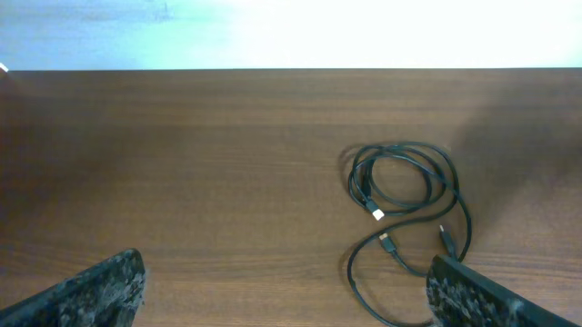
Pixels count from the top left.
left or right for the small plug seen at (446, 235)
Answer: Right, I think.
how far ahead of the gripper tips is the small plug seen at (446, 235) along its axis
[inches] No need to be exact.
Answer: Around 11 inches forward.
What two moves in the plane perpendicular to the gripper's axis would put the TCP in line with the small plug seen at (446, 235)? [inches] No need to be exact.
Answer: It's 9 inches right and 9 inches down in the gripper's frame.
